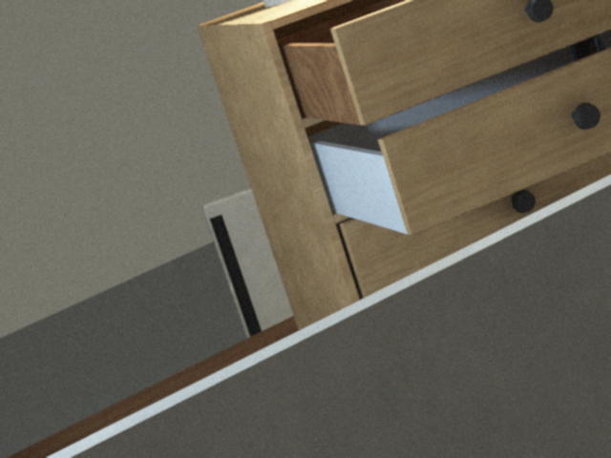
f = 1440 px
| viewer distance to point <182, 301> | 18.7 feet |
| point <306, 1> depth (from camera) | 5.4 feet |
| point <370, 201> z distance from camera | 4.9 feet |
